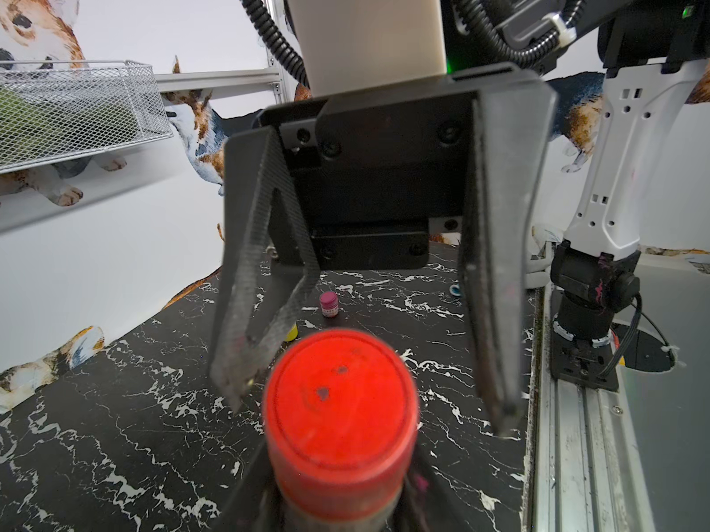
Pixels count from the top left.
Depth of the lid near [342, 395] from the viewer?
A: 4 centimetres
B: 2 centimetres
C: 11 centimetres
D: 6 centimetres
D
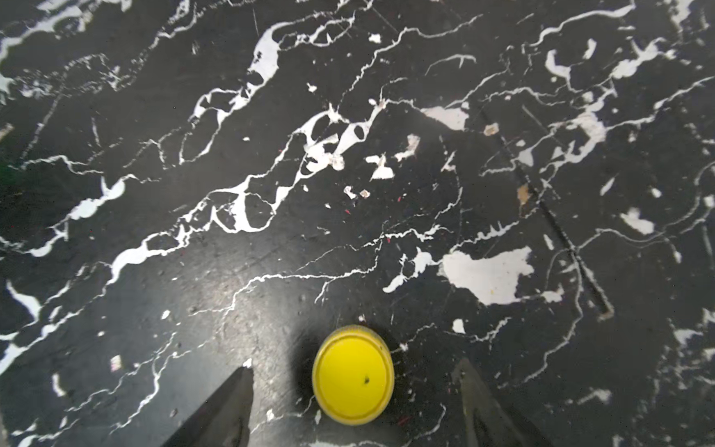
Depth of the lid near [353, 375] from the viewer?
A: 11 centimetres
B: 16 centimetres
A
